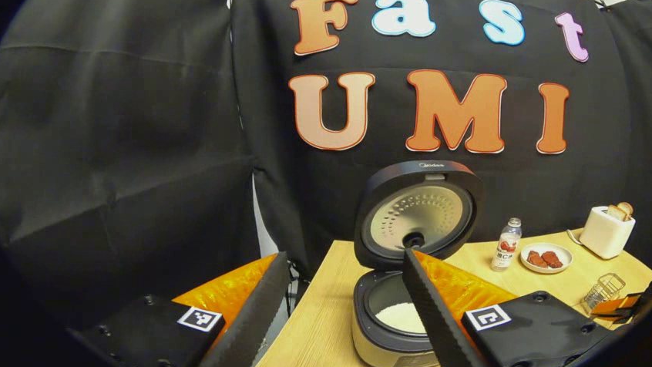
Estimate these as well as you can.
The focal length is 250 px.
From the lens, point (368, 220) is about 39.9 centimeters away.
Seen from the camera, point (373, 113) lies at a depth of 81.0 centimeters.
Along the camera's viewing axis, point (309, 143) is 92.8 centimeters out.
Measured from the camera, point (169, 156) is 60.5 centimeters away.
